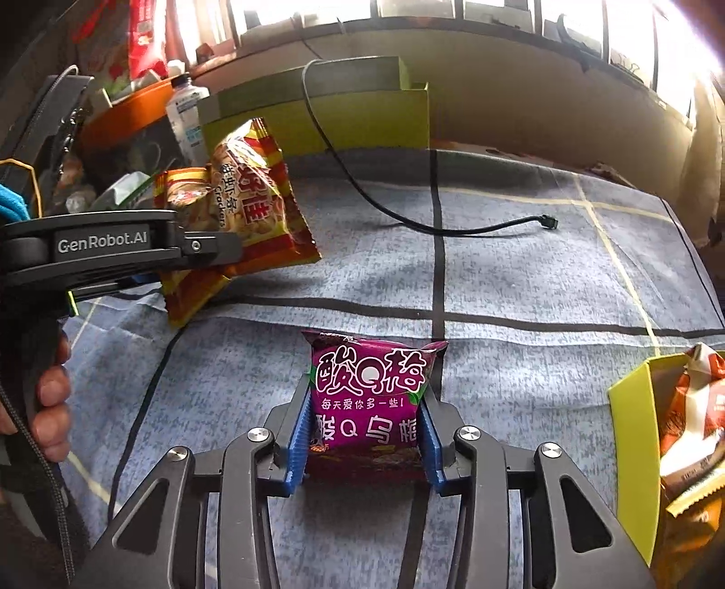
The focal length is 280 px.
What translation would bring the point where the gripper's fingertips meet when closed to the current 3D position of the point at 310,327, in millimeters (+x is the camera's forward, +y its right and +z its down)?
(20, -29, -26)

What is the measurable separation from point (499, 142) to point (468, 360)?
1.385 ft

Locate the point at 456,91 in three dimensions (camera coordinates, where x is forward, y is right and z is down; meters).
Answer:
(0.329, 0.153, -0.348)

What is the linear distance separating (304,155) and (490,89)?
33.0 centimetres

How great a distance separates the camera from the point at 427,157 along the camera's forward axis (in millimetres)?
242

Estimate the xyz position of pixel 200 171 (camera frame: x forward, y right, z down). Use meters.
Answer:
(0.158, -0.116, -0.098)

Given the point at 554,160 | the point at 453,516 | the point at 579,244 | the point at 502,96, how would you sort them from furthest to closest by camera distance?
the point at 554,160
the point at 502,96
the point at 579,244
the point at 453,516

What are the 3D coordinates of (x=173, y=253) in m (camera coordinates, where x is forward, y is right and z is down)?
(0.097, -0.079, -0.023)

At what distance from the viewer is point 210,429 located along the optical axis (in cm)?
11.9

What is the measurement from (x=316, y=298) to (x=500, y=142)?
1.396 feet

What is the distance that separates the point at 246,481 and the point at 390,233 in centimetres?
17.1

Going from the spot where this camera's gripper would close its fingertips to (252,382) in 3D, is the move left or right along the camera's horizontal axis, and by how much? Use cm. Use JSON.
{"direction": "left", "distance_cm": 5.8}

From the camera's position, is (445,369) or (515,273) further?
(515,273)

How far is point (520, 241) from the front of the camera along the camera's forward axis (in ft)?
0.597

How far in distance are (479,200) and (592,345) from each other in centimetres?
15.8

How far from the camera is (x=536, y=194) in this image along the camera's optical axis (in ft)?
0.734

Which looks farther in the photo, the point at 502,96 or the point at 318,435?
the point at 502,96

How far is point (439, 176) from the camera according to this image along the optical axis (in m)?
0.247

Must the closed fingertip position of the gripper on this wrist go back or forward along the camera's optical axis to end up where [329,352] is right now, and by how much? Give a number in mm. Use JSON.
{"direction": "back", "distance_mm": 26}

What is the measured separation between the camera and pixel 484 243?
18.0cm

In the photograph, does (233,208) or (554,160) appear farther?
(554,160)

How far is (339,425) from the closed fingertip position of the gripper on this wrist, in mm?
40

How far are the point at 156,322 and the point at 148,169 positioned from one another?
453 millimetres

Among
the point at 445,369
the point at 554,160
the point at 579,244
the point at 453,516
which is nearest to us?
the point at 453,516

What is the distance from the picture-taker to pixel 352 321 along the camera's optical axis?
0.150 meters

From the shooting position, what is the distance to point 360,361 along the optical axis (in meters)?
0.099

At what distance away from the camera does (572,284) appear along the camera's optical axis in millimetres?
153
